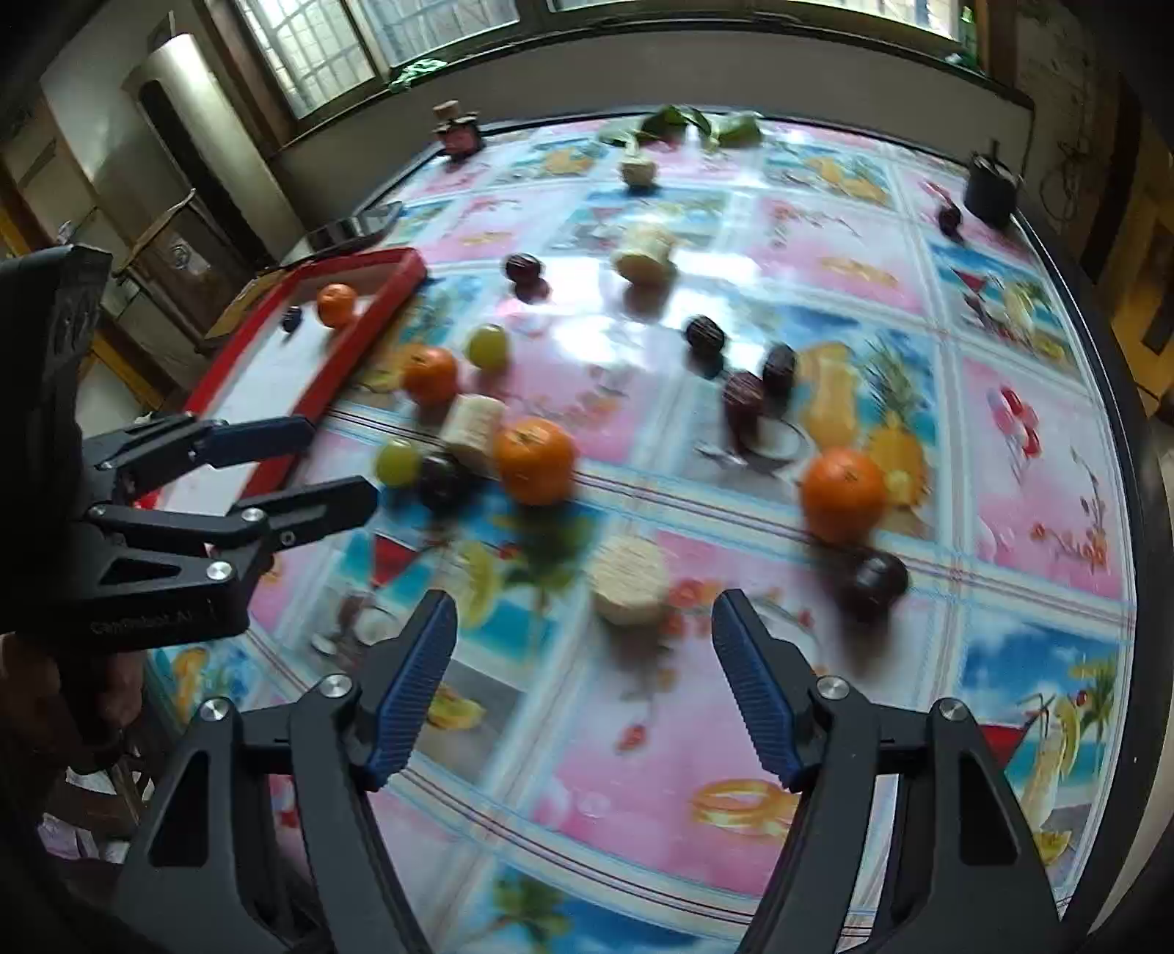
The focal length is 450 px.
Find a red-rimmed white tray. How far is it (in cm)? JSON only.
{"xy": [271, 372], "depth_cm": 31.9}
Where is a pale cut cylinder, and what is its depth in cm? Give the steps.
Pixel: (475, 415)
Edges: (462, 463), (478, 395)
Size in the image = √((478 - 462)² + (463 - 395)²) = 70 px
True size ≈ 3.2 cm
Depth = focal length × true size / size in the image = 450 × 3.2 / 70 = 20.6 cm
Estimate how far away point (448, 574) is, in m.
0.192
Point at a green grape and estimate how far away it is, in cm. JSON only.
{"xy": [397, 465], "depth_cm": 20.8}
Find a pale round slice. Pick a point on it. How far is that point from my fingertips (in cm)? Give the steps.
Where the fingertips would meet: at (585, 608), depth ≈ 12.9 cm
Pale round slice: at (625, 574), depth ≈ 15.4 cm
Forward = object depth - fingertip depth = 15.4 - 12.9 = 2.5 cm
Right of the fingertips ≈ 1.4 cm
Down from the fingertips ≈ -0.5 cm
Straight-line distance = √(forward² + right² + down²) = √(2.5² + 1.4² + (-0.5)²) = 2.9 cm
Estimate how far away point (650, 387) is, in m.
0.215
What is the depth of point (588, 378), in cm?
22.7
